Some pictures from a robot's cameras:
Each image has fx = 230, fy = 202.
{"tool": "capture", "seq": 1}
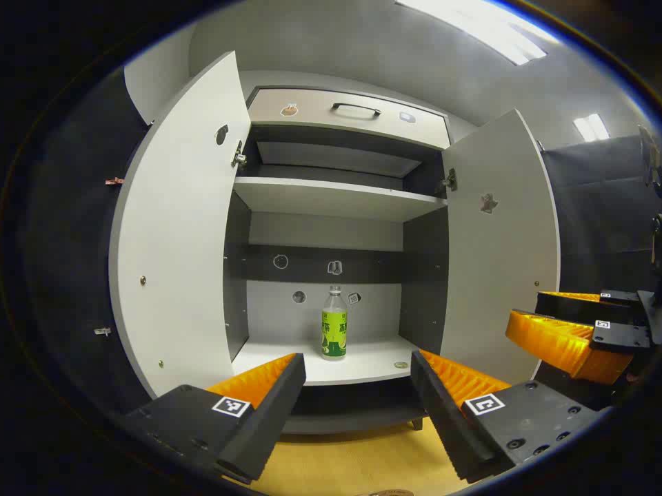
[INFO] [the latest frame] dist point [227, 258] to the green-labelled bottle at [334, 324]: 11.6 inches
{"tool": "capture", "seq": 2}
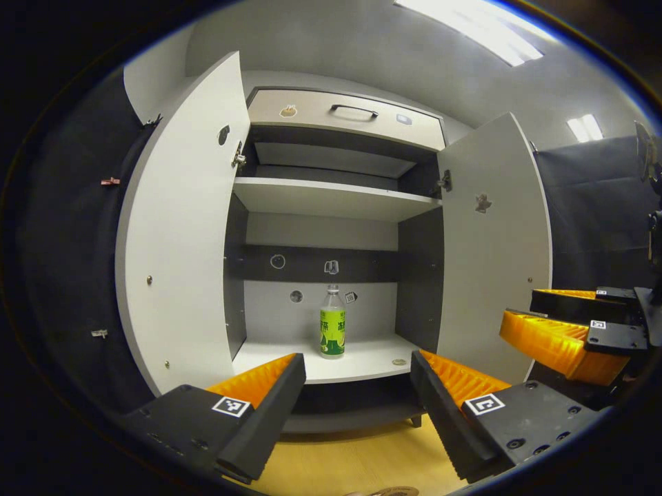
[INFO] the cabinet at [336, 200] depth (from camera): 20.6 inches
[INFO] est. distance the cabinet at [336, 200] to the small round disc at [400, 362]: 19.0 inches
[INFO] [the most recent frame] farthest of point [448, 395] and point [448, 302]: point [448, 302]
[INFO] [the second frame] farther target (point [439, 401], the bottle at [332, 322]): the bottle at [332, 322]
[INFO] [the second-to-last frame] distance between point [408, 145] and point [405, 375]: 24.8 inches
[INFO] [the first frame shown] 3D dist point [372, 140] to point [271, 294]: 22.0 inches
